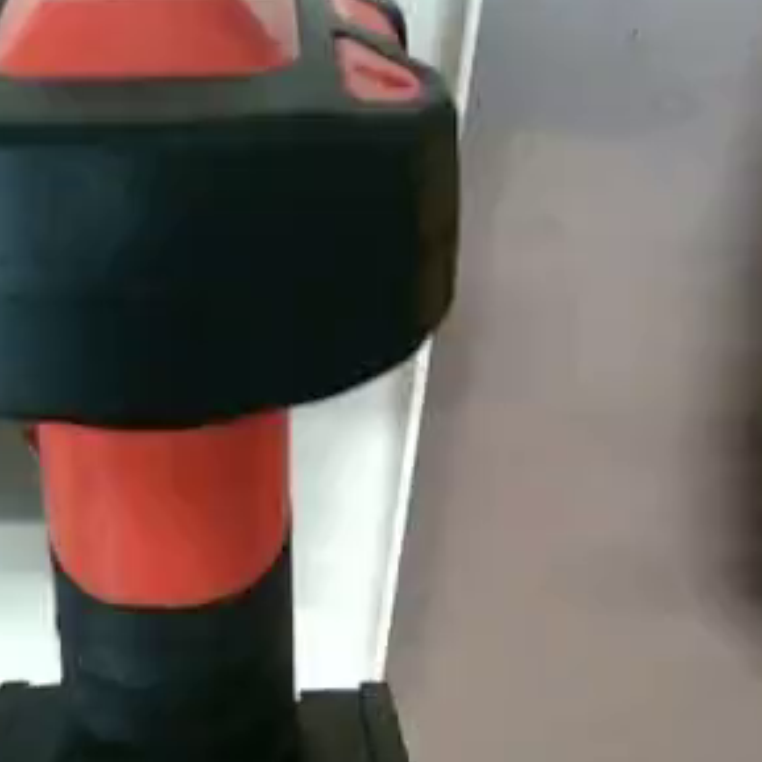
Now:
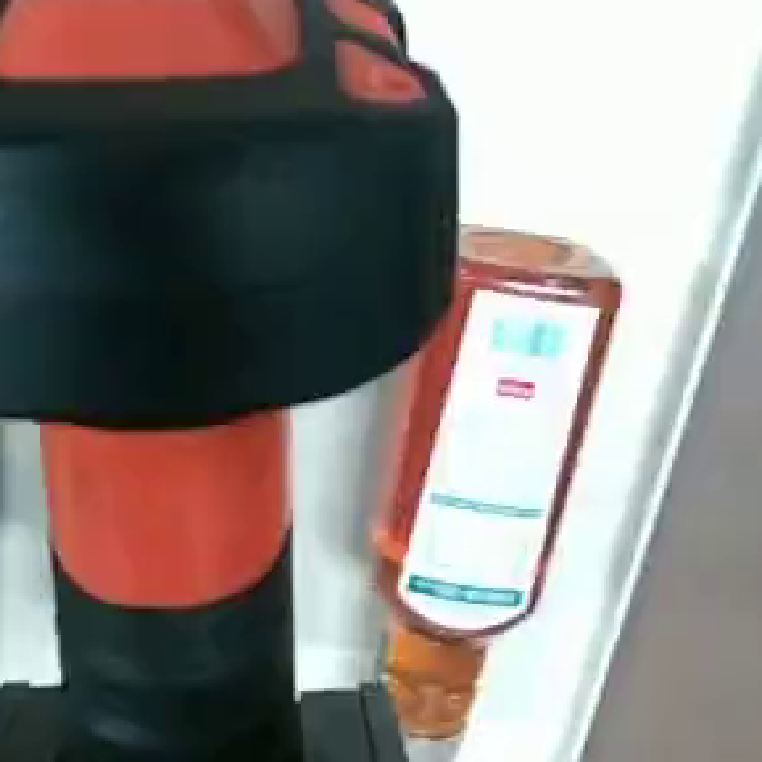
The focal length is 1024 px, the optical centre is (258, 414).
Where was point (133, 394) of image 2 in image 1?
on the gripper
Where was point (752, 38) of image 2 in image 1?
out of view
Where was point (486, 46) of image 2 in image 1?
out of view
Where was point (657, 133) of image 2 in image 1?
out of view
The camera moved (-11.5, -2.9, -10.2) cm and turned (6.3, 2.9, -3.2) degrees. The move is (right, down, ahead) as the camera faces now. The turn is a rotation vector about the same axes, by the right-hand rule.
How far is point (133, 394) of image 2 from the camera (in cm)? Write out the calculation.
Same point in image 1: it moves with the camera, so can't triangulate
Estimated depth ≈ 7.9 cm
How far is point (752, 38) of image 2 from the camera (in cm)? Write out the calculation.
Same point in image 1: out of view, so can't triangulate
Estimated depth ≈ 32.7 cm
